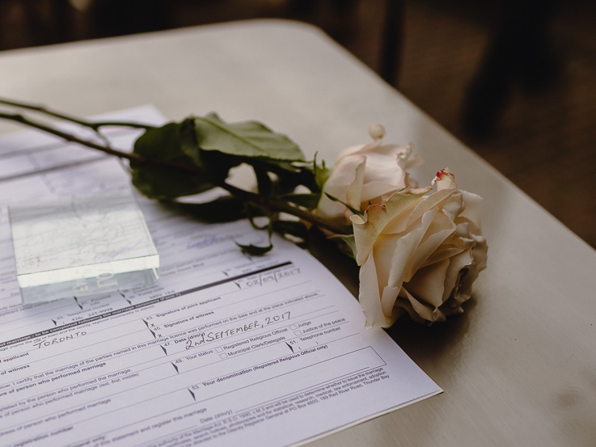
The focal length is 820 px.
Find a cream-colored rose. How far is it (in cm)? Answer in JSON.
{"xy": [420, 252], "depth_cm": 37.8}
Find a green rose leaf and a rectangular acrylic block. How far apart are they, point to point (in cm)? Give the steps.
Green rose leaf: pixel (243, 140), depth: about 46.2 cm
Rectangular acrylic block: pixel (82, 246), depth: about 43.6 cm
Difference across the image: about 10.6 cm
Depth difference = 46.2 - 43.6 = 2.6 cm
Straight-line distance = sqrt(difference across the image^2 + depth difference^2) = sqrt(10.6^2 + 2.6^2) = 10.9 cm
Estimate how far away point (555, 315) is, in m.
0.42
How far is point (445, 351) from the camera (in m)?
0.40
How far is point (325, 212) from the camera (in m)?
0.43
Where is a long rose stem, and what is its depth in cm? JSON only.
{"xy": [17, 118], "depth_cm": 54.0}
